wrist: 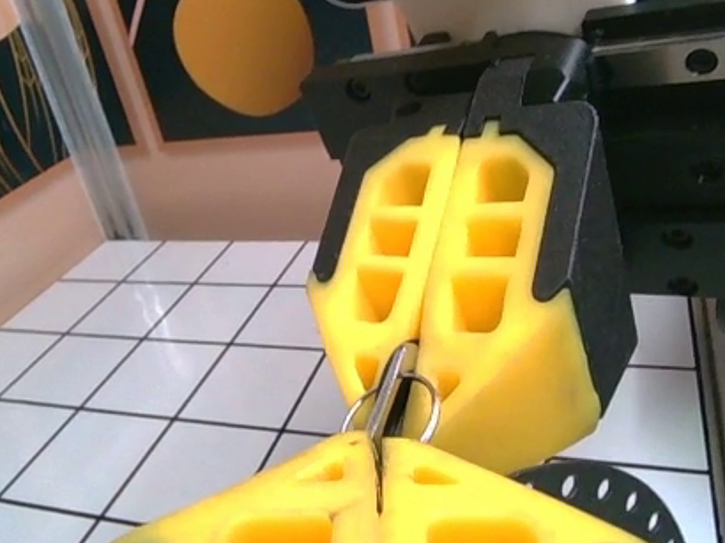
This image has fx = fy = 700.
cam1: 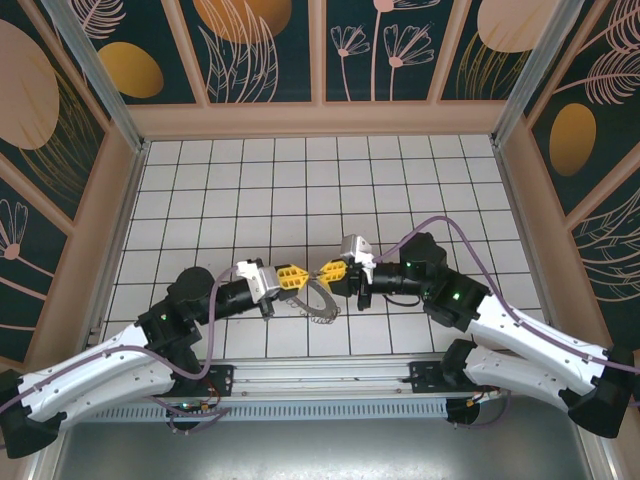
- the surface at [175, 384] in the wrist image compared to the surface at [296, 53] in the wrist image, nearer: the surface at [175, 384] in the wrist image
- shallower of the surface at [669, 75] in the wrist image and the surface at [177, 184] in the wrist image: the surface at [669, 75] in the wrist image
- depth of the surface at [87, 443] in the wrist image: 580 millimeters
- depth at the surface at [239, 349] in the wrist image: 653 millimeters
